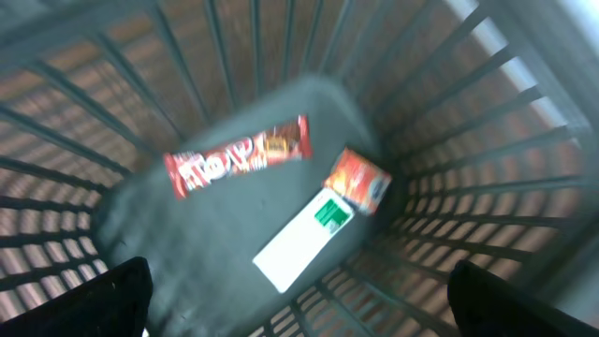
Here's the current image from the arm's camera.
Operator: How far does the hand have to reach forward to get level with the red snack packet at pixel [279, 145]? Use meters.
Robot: Roughly 0.290 m.
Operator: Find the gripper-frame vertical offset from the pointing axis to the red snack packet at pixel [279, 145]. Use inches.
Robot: You'd move 2.8 in down.
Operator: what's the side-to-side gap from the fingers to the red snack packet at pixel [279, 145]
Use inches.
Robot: About 1.1 in left.
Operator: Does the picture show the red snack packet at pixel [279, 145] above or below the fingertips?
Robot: In the picture, the red snack packet at pixel [279, 145] is above the fingertips.
